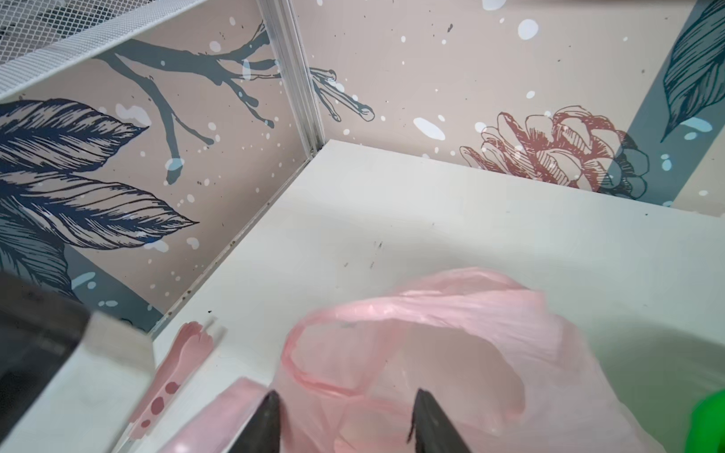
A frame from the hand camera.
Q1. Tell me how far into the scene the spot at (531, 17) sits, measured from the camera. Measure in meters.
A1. 0.402

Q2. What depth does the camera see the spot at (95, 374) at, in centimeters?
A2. 6.9

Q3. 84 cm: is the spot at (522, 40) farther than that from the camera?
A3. no

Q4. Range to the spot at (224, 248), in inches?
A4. 23.1

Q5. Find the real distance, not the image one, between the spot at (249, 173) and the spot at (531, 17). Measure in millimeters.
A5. 508

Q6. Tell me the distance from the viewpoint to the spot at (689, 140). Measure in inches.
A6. 16.0

